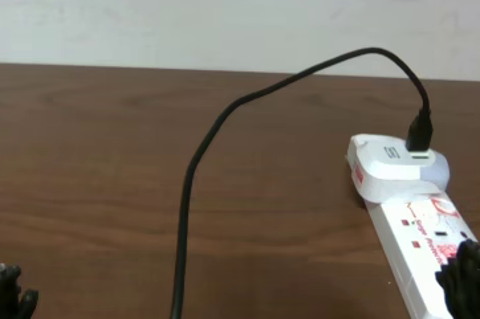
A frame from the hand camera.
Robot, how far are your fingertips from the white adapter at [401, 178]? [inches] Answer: My estimate: 10.7 inches.
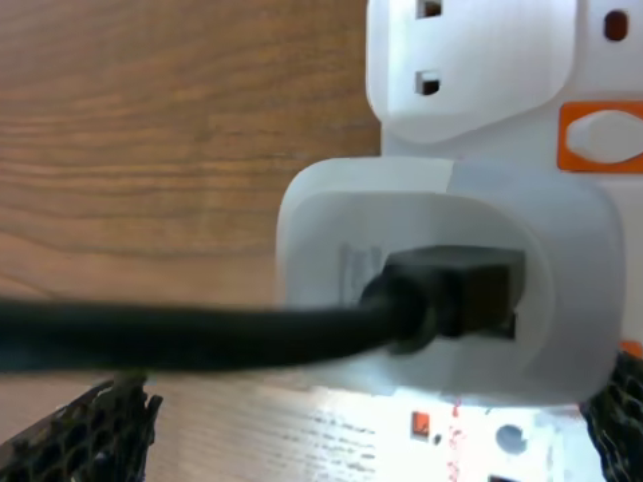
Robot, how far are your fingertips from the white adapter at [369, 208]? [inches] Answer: My estimate: 1.7 inches.
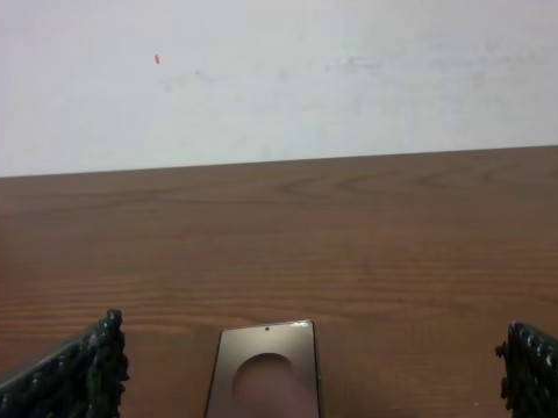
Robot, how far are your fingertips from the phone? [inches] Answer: My estimate: 8.0 inches.
